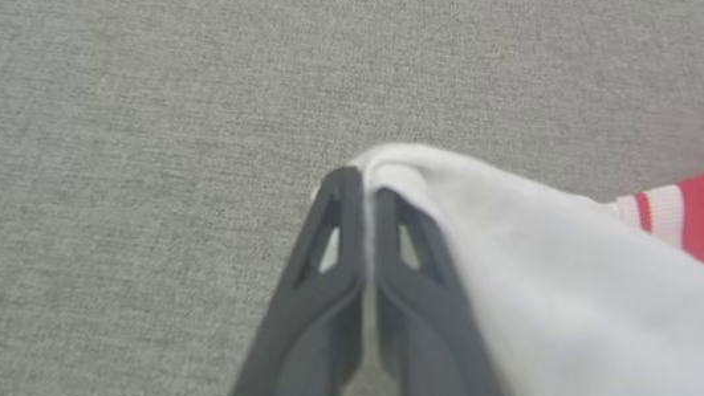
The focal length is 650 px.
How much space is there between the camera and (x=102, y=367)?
0.162 m

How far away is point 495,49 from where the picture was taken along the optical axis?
23.1cm

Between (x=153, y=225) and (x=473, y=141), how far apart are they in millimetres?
100

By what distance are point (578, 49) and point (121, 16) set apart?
16.8cm

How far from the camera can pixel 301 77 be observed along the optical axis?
219mm

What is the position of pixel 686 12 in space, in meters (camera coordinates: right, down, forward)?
(0.138, -0.077, 0.253)

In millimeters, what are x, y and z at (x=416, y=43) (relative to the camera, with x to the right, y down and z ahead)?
(24, -57, 231)

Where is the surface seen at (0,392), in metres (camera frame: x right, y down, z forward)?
(-0.081, 0.045, 0.158)

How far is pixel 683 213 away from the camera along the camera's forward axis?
183 millimetres

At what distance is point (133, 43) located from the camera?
22.6 centimetres

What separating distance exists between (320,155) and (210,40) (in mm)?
65

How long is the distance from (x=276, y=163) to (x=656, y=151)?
123 millimetres

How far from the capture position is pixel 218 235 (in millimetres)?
183

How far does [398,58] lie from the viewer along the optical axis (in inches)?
8.92

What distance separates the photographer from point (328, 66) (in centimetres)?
22.2

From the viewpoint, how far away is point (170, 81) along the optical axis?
21.4 centimetres
